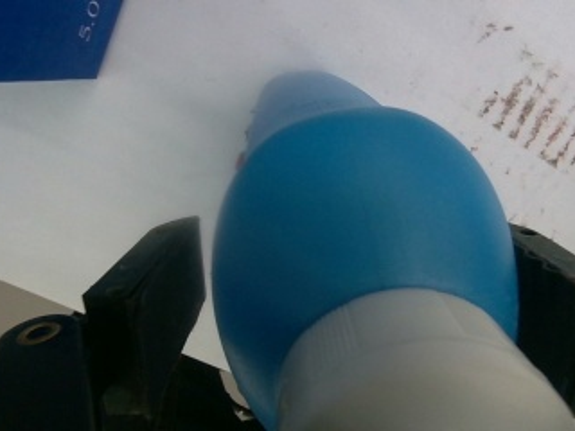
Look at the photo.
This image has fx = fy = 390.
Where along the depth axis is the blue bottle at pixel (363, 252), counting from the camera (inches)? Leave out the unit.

1.8

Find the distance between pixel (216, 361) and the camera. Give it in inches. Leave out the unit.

10.2

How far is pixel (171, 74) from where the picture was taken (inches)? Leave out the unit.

7.9

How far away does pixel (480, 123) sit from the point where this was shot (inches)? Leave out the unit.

8.4

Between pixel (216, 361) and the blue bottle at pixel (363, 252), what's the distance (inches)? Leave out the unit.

9.4

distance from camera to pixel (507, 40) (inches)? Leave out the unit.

7.8

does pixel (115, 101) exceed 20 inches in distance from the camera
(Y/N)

N

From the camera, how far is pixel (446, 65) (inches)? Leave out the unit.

8.0

